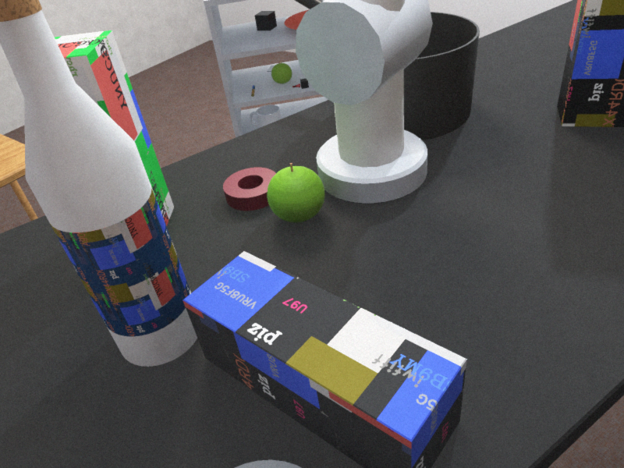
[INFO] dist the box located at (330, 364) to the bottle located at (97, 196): 7.5 inches
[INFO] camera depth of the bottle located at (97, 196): 13.3 inches
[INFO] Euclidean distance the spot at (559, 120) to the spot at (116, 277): 23.9 inches
